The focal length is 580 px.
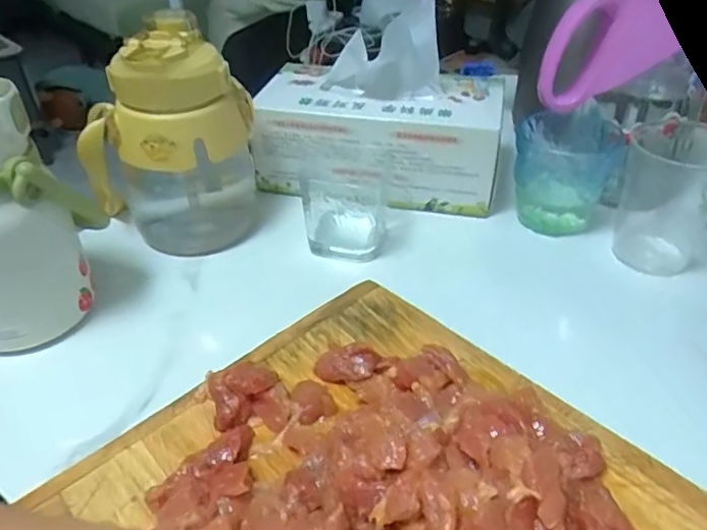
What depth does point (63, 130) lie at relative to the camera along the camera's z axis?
2130mm

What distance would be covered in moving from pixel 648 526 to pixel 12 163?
1.322ft

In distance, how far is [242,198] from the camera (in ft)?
1.829

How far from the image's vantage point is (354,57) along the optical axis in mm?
538

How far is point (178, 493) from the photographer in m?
0.289

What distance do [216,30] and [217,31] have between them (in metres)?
0.024

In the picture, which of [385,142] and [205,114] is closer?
[205,114]

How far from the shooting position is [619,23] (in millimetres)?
490

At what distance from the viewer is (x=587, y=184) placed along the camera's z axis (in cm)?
48.4

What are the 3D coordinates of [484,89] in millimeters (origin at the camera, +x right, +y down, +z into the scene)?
(125, -168, 551)

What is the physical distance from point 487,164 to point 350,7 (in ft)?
5.635

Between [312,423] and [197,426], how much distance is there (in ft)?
0.220

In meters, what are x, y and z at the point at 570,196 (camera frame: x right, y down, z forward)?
(0.185, -0.059, 0.492)

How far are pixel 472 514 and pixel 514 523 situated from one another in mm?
21

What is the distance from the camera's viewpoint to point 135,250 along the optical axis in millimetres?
512

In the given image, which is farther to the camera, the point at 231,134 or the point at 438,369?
the point at 231,134

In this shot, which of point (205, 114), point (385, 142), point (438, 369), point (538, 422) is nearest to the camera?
point (538, 422)

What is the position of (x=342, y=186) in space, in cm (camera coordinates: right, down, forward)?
(-1.1, -7.4, 54.3)

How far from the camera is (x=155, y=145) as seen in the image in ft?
1.452

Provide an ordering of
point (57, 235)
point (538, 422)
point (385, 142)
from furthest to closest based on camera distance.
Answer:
point (385, 142) → point (57, 235) → point (538, 422)

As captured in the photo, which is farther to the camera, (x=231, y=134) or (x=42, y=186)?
(x=231, y=134)

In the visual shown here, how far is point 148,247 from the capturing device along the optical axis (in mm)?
513

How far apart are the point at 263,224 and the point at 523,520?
35.4 cm
